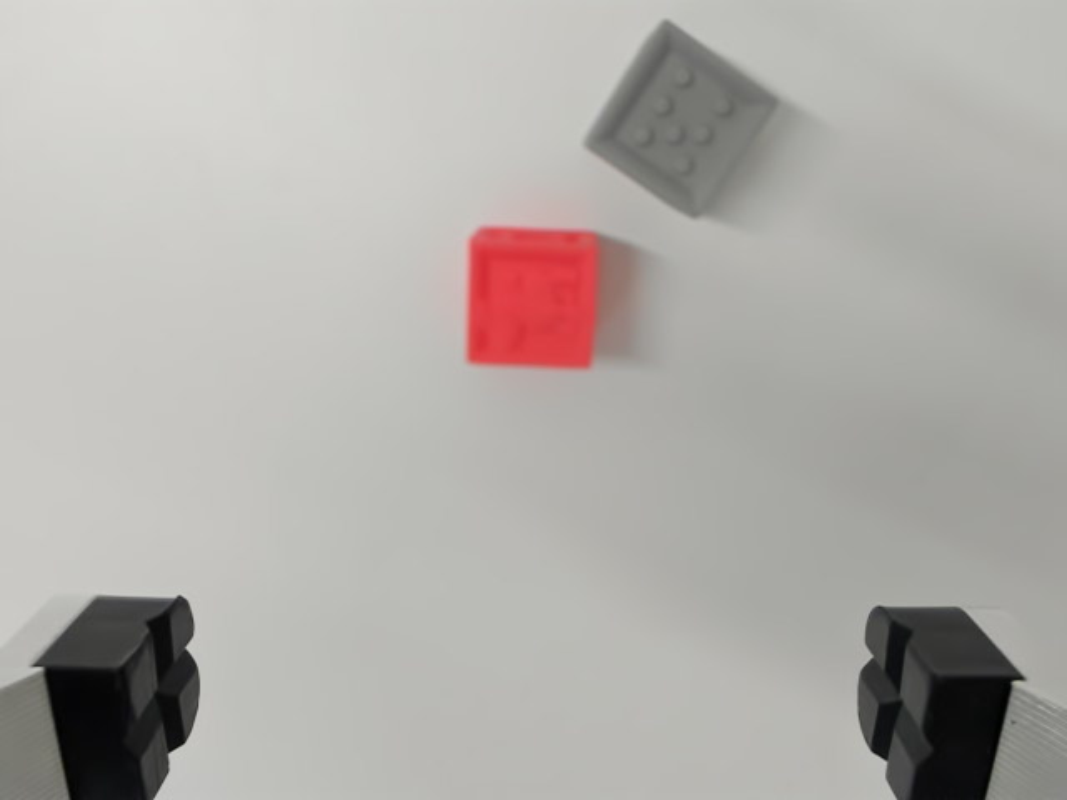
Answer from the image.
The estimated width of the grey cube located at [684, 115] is 0.056m.
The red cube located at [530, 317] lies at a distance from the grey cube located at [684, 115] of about 0.102m.
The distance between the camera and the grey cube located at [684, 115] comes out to 0.339m.
